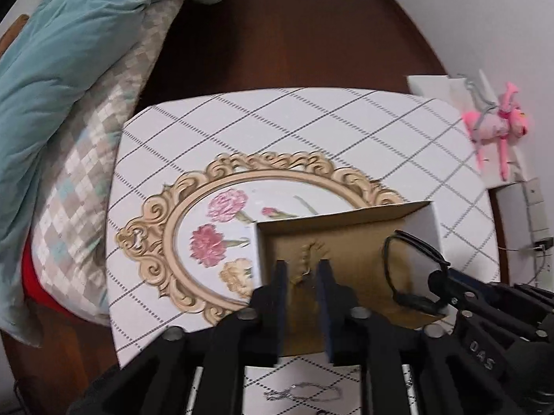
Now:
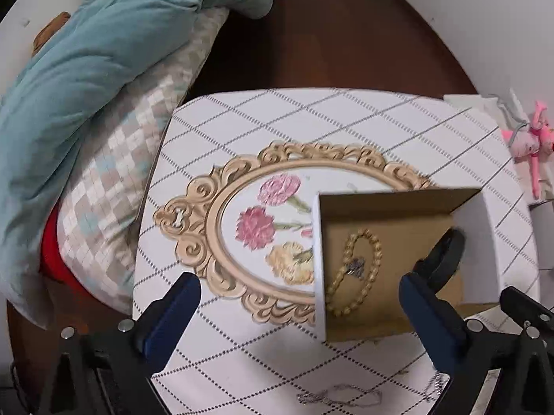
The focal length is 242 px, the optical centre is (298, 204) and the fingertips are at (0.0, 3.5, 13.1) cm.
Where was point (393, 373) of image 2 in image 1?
[349, 371]
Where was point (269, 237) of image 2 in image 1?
[221, 254]
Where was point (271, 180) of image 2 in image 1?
[219, 196]
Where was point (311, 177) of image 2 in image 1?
[258, 190]
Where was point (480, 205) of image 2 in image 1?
[429, 216]
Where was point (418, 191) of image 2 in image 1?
[360, 209]
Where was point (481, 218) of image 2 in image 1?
[430, 229]
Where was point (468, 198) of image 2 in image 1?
[418, 209]
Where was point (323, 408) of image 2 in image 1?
[288, 403]
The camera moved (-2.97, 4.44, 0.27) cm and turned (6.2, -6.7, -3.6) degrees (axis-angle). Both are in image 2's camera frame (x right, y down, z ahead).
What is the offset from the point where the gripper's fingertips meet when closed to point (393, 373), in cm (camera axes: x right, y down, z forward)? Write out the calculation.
Same point in image 1: (349, 371)
Lens distortion: large, but it mostly cancels out here
With the camera's turn undone = (349, 371) rotated by (-6.2, 6.7, 3.6) degrees = (373, 424)
Disparity in y = 424 − 373 = 51 px
Pixels from centre = 424 − 204 = 220 px
Depth = (focal length × move down − pixels from centre × move ahead) / disparity = (242 × 4.44 − 220 × 0.27) / 51 = (1074.48 − 59.4) / 51 = 1015.08 / 51 = 19.9 cm
Right of the camera ≈ 10.4 cm
Down from the camera ≈ 18.3 cm
Offset = (right, down, depth) − fingertips = (10.4, 18.3, 19.9) − (0.0, 3.5, 13.1) = (10.4, 14.8, 6.8) cm
Between the fingers? no
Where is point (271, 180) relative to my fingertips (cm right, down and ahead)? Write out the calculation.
Same point in image 1: (219, 196)
Lens distortion: small
With the camera's turn undone = (219, 196) rotated by (-6.2, 6.7, 3.6) degrees = (249, 218)
Disparity in y = 218 − 180 = 38 px
Pixels from centre = 218 − 204 = 14 px
Depth = (focal length × move down − pixels from centre × move ahead) / disparity = (242 × 4.44 − 14 × 0.27) / 38 = (1074.48 − 3.78) / 38 = 1070.7 / 38 = 28.2 cm
Right of the camera = (x − centre x) × depth / focal length = (271 − 298) × 28.2 / 242 = -3.1 cm
Down from the camera = (y − centre y) × depth / focal length = (180 − 204) × 28.2 / 242 = -2.8 cm
Offset = (right, down, depth) − fingertips = (-3.1, -2.8, 28.2) − (0.0, 3.5, 13.1) = (-3.1, -6.3, 15.1) cm
Between the fingers? no
